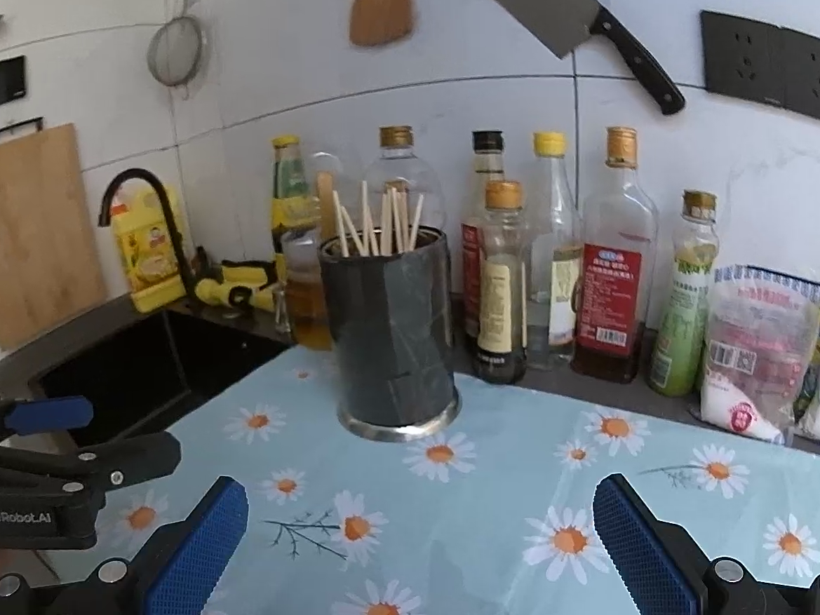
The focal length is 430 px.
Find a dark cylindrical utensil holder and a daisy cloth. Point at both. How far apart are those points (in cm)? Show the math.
Dark cylindrical utensil holder: at (386, 306), depth ≈ 32.0 cm
Daisy cloth: at (417, 609), depth ≈ 23.0 cm
Difference in the image plane ≈ 19.2 cm
Depth difference = 32.0 - 23.0 = 9.0 cm
Straight-line distance = sqrt(difference in the image plane^2 + depth difference^2) = sqrt(19.2^2 + 9.0^2) = 21.2 cm
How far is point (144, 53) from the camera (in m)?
0.59
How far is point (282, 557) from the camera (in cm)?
26.8
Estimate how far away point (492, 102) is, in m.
0.41
